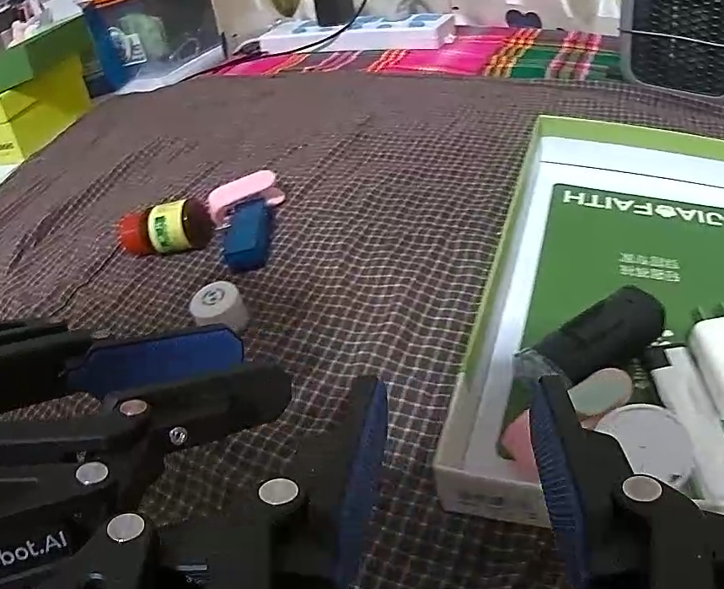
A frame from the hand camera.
1. Estimate depth: the black cylinder at pixel (595, 331). Give it in mm. Roughly is fine.
172 mm
2. Give me the difference in range between the red cap at pixel (132, 232) and the white round case at pixel (652, 438), the first being farther. Give it in mm. Roughly is fine.
158 mm
3. From this vantage point, how far off is point (330, 104), in mm? Roughly is fine.
414 mm
4. Tell me the distance from the camera to the blue block at pixel (244, 235). Give it in mm. Roughly is fine.
270 mm
5. What's the camera depth reading for the small grey fan heater at pixel (690, 27), in mm? Roughly is fine.
288 mm
6. Compare the depth of the grey cap at pixel (219, 305) and the white power strip at pixel (365, 33); which is closer to the camera?
the grey cap
7. I'd like the distance from the camera to point (436, 585). Give it in mm. Roughly is fine.
139 mm
8. Say which is nearer to the lens: point (419, 305) or point (80, 261).
point (419, 305)
